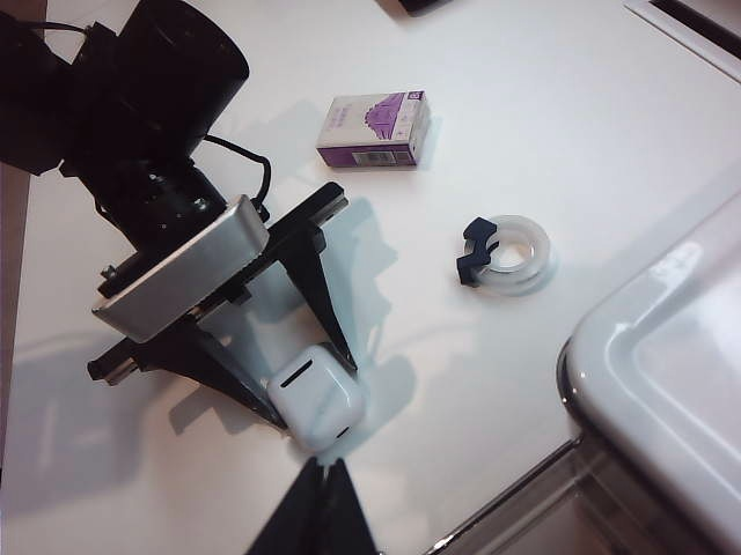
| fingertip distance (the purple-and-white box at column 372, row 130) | 320 mm |
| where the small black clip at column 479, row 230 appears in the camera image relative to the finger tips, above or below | above |
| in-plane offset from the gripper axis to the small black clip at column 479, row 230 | right by 66 mm, down by 62 mm |
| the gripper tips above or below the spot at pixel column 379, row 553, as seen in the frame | above |
